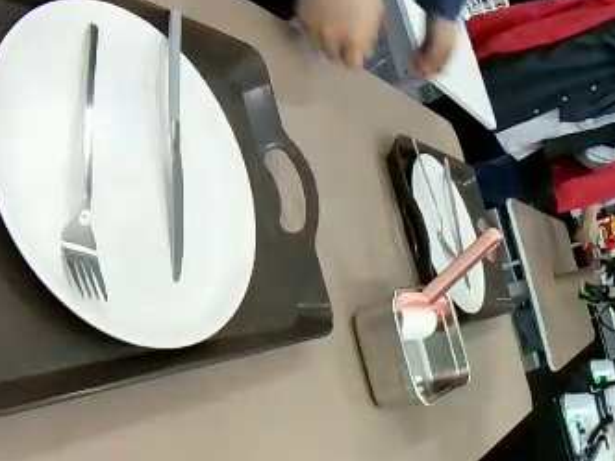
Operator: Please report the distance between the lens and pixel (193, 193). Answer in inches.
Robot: About 20.3 in.
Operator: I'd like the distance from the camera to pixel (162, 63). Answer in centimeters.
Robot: About 53.4 cm.
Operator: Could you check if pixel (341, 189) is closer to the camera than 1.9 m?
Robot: Yes.
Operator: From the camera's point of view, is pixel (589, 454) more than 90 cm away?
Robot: Yes.
